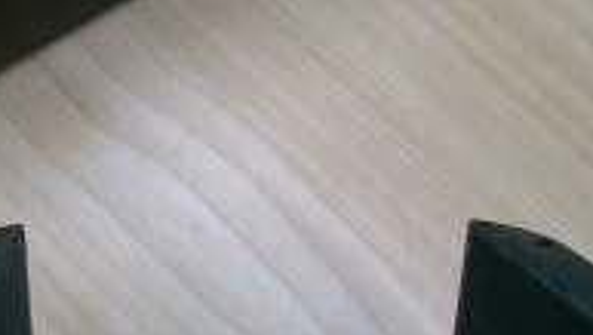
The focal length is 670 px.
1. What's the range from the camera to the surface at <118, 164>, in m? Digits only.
0.161
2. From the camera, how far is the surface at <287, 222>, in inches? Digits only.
6.7
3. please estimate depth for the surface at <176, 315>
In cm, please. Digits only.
14.8
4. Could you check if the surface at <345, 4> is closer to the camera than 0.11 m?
no
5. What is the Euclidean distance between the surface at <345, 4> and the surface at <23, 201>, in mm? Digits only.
117
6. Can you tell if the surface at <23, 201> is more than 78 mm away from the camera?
yes
